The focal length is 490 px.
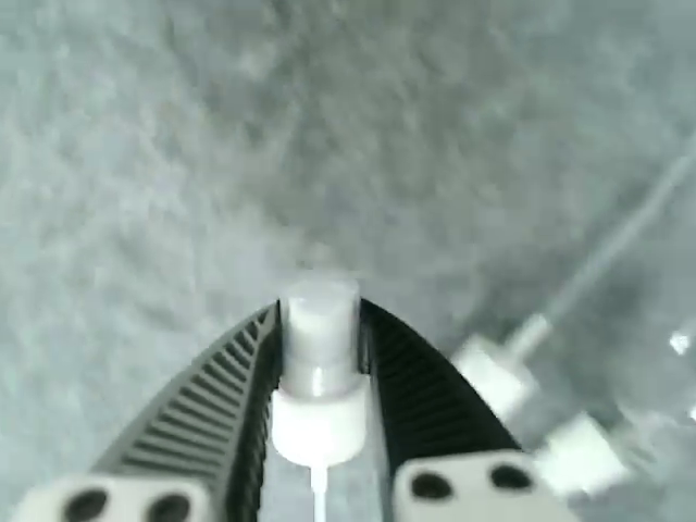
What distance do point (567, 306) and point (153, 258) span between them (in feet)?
0.419

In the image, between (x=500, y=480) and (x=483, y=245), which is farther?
(x=483, y=245)

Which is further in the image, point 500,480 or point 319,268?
point 319,268

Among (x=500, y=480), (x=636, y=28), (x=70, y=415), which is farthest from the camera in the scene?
(x=70, y=415)

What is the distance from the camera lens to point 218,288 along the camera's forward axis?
0.152 m

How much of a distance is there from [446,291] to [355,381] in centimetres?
4.4

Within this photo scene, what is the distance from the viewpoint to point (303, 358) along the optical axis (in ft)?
0.395

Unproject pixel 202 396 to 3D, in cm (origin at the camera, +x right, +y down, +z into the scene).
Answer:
(-2.8, 2.6, 9.6)

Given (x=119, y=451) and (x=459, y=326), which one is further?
(x=459, y=326)

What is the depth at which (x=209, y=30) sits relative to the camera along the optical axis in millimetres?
123

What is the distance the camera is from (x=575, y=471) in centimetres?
16.6

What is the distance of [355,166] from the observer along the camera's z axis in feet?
0.447

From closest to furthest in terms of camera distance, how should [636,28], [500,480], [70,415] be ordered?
[500,480], [636,28], [70,415]

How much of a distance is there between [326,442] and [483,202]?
78mm

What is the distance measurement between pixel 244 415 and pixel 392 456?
0.093 ft

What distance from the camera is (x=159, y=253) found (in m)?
0.148

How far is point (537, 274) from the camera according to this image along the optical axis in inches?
5.86

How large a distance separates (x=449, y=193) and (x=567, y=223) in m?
0.036

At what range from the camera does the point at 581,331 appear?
15.7 cm

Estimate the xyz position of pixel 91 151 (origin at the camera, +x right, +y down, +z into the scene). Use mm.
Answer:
(-71, -31, 136)

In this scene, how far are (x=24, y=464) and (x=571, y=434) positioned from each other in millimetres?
202

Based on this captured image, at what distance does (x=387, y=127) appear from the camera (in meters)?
0.132

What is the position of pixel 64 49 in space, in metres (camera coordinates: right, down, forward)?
(-0.072, -0.055, 0.126)
